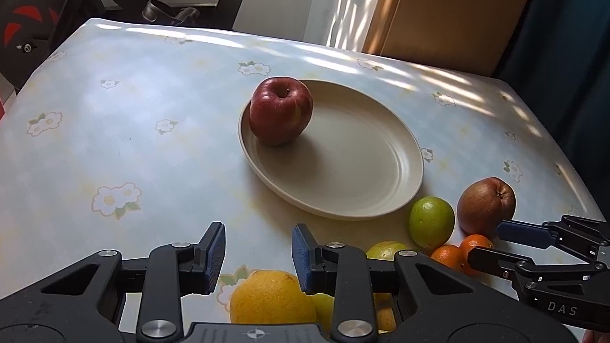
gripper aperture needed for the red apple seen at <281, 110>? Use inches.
Just about 2.3 in.
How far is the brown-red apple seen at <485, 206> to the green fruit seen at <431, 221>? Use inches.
I'd say 2.7 in.
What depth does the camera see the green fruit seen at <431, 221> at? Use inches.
The green fruit seen at <431, 221> sits about 10.1 in away.
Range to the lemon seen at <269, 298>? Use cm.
Approximately 18.2 cm.
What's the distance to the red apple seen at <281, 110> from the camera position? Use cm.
Its depth is about 30.4 cm.
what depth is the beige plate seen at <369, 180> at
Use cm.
It's 32.5 cm away.
